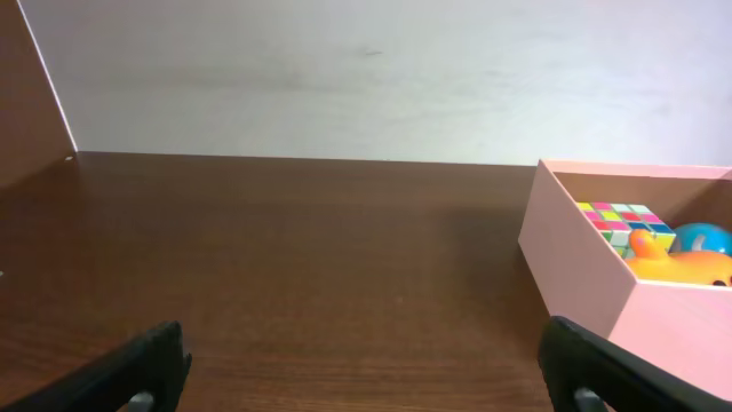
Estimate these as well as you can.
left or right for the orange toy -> Right.
